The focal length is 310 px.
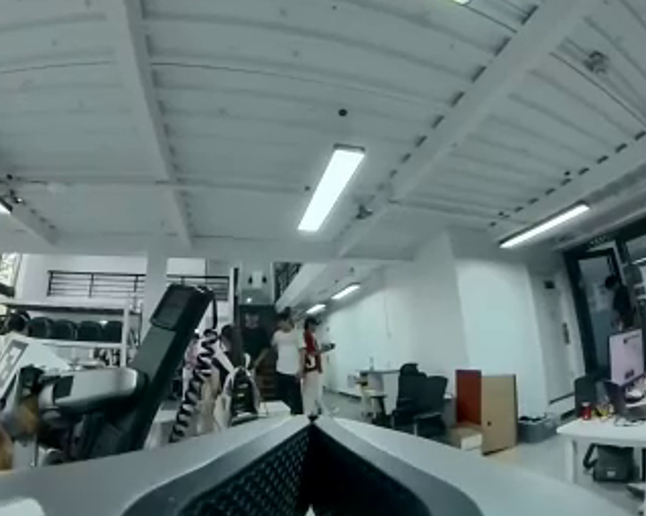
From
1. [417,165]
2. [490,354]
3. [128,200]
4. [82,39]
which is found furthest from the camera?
[490,354]

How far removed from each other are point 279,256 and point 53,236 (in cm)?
313.9

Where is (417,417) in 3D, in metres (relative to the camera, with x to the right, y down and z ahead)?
(0.967, 1.614, 2.832)

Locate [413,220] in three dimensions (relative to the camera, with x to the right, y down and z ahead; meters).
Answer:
(1.143, -0.479, 3.800)

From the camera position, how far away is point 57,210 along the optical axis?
9.453ft

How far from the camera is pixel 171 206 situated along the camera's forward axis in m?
2.778

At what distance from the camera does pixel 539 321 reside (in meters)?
3.974

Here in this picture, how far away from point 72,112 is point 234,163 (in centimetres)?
133.1

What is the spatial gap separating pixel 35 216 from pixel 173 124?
2601mm

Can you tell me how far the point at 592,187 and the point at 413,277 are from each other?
2659 millimetres

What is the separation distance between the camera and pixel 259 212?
3.435 meters

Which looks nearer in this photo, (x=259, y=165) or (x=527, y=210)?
(x=259, y=165)

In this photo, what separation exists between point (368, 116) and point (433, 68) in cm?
57.3

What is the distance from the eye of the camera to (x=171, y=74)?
1596 millimetres

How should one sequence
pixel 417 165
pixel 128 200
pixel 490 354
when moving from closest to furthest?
pixel 417 165 → pixel 128 200 → pixel 490 354

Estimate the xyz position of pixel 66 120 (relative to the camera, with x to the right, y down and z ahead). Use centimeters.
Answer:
(-186.8, -102.2, 174.6)

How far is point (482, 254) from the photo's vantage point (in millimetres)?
3988

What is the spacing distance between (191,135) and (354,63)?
4.233 feet

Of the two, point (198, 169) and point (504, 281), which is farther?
point (504, 281)

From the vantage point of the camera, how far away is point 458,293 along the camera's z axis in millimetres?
3681

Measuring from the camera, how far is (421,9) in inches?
51.66

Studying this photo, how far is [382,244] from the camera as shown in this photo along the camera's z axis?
4.575 meters

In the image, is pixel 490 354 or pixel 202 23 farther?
pixel 490 354
